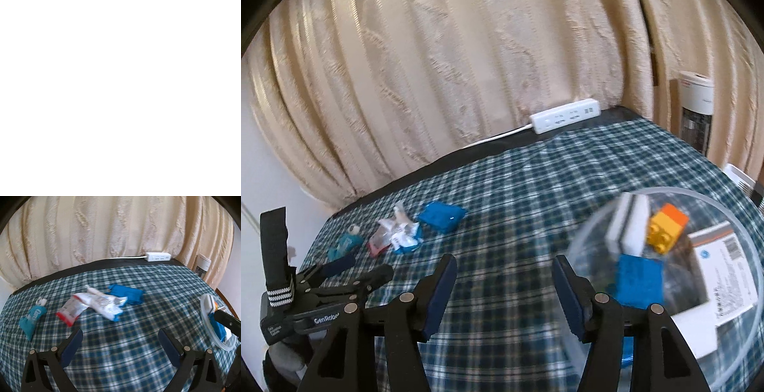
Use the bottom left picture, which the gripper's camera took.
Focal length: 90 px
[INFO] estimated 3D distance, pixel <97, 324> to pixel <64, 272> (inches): 12.4
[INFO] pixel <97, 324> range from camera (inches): 7.5
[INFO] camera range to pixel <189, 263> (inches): 20.0
